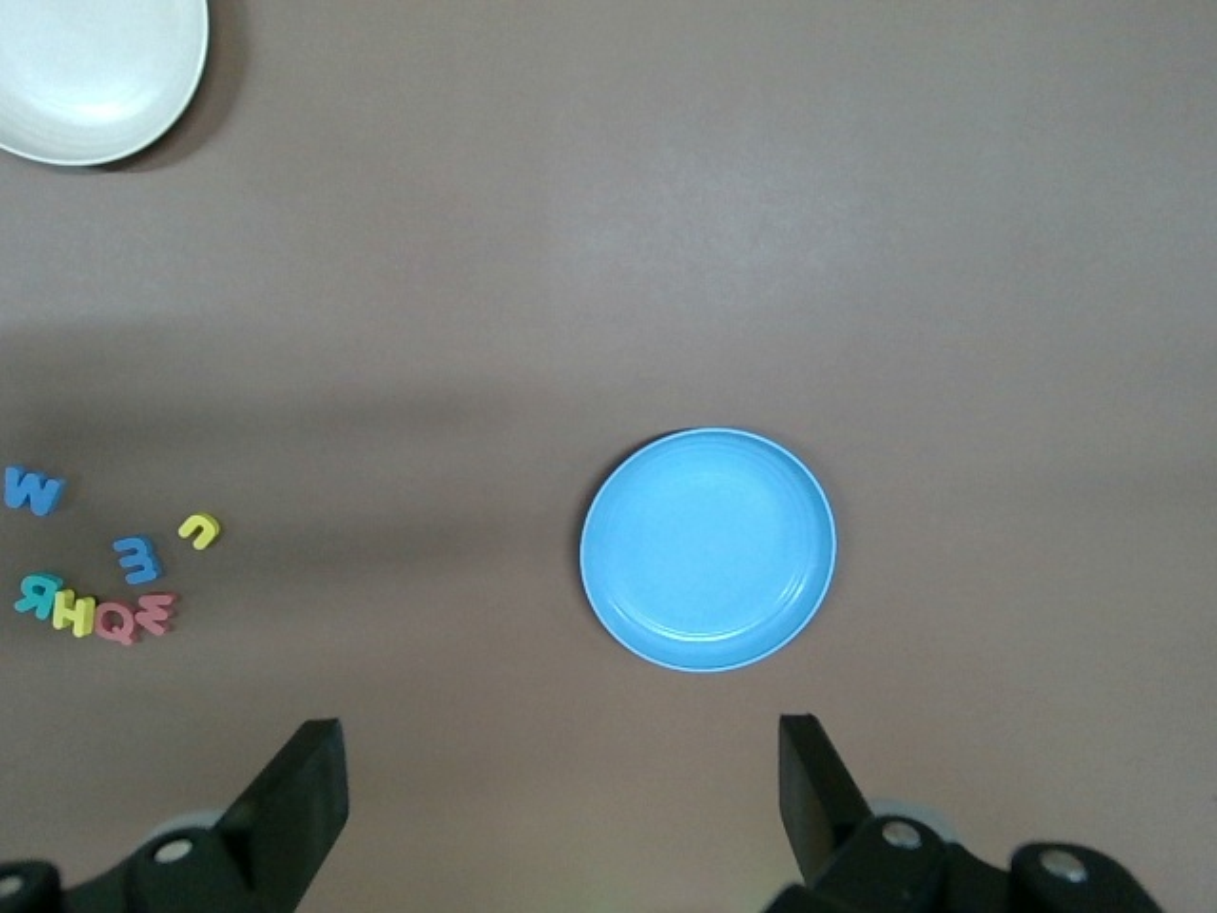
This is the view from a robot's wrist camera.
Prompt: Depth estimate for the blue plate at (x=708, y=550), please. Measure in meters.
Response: Relative to the camera, the blue plate at (x=708, y=550) sits at a depth of 0.584 m.

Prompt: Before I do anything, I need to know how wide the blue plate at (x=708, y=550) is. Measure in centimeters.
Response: From the image, the width of the blue plate at (x=708, y=550) is estimated at 19.7 cm.

